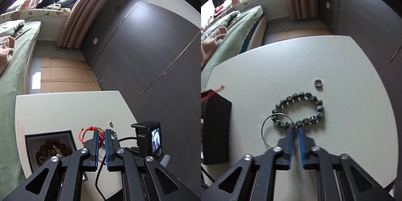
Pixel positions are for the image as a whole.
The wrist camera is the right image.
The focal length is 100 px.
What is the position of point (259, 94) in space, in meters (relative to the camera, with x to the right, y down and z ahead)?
(-0.071, -0.011, 0.150)

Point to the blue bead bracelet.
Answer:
(298, 109)

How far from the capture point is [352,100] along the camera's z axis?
0.439 feet

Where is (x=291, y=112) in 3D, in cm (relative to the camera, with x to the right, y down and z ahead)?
(-1.4, 1.7, 13.5)

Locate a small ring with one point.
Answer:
(318,83)

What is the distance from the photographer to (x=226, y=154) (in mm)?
105

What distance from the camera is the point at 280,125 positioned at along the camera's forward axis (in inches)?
4.96

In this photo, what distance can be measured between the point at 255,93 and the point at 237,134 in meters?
0.078

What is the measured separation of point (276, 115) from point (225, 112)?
0.319ft

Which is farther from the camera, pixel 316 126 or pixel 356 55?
pixel 356 55

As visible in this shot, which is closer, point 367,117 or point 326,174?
point 326,174

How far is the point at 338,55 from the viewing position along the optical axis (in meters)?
0.171

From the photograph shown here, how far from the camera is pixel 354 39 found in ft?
1.915

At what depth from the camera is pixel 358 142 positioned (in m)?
0.109

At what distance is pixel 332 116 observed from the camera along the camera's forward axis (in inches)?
5.05

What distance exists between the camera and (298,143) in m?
0.118

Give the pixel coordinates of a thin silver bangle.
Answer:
(266, 128)

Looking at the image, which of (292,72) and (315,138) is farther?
(292,72)

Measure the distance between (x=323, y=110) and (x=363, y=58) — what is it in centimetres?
16.0

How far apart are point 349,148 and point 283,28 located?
1.495 m
